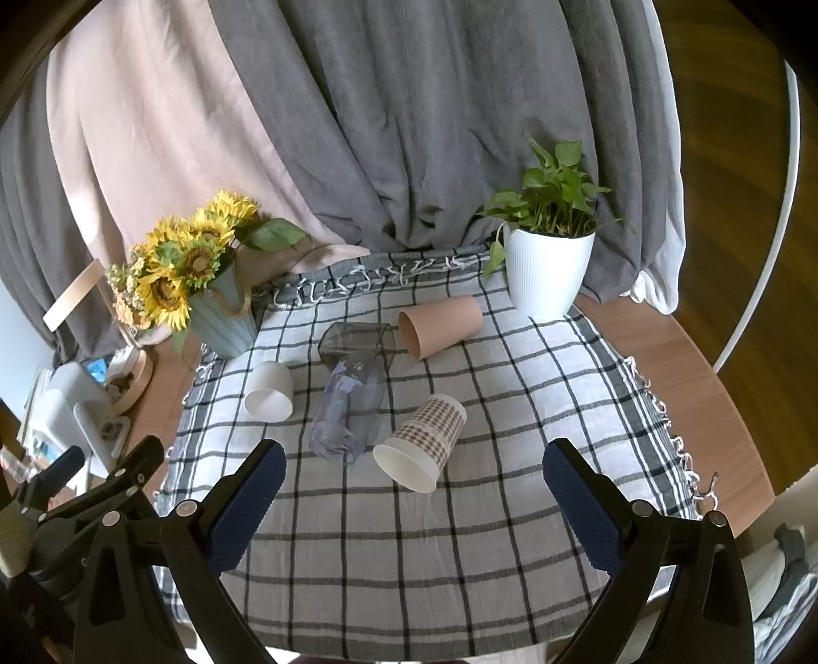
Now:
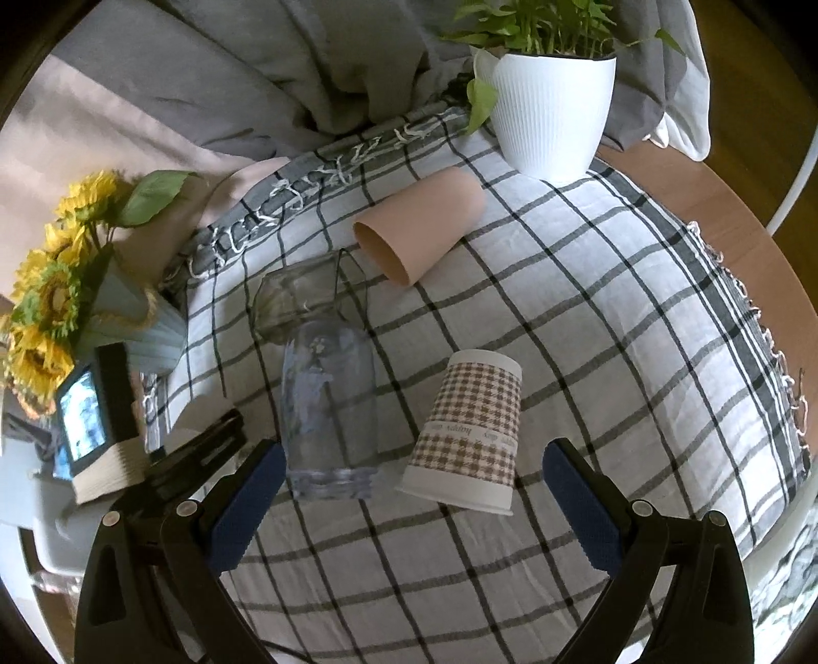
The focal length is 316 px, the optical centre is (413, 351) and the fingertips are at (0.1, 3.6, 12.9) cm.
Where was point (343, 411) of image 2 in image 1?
[354, 417]
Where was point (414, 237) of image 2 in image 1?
[433, 330]
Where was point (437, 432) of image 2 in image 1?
[407, 423]
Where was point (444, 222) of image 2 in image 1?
[454, 327]
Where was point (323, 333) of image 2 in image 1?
[363, 362]
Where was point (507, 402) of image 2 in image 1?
[450, 422]
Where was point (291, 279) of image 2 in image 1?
[348, 331]
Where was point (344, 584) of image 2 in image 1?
[307, 523]
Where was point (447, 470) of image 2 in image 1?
[406, 439]
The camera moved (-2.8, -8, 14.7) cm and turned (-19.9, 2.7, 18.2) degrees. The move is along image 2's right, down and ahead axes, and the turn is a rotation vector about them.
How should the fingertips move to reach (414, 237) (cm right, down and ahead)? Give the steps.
Match in image 1: (433, 330)
Lens distortion: too large to triangulate
Estimated depth: about 22.9 cm
Right of the camera: about 0.1 cm
Down from the camera: about -8.7 cm
Offset = (right, down, depth) - fingertips = (0.1, -8.7, 22.9) - (0.1, 3.6, 12.9) = (0.0, -12.3, 10.0) cm
If I closed now, would that point be between the fingertips? no
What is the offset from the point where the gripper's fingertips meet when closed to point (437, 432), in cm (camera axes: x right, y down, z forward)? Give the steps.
Match in image 1: (407, 423)
Lens distortion: small
With the camera's turn undone = (407, 423) rotated by (19.9, -2.7, -18.2) degrees = (398, 314)
Parallax in y = 314 - 432 = -118 px
Pixels from centre = 314 - 351 = -37 px
Depth = (focal length * move down - pixels from centre * move ahead) / parallax = (316 * (-8) - (-37) * 14.7) / (-118) = (-2528 - (-543.9)) / (-118) = -1984.1 / (-118) = 16.8 cm
Right of the camera: about 1.3 cm
Down from the camera: about 4.5 cm
Offset = (right, down, depth) - fingertips = (1.3, 4.5, 16.8) - (0.1, 3.6, 12.9) = (1.2, 0.9, 3.9) cm
If I closed now, would that point be between the fingertips? no
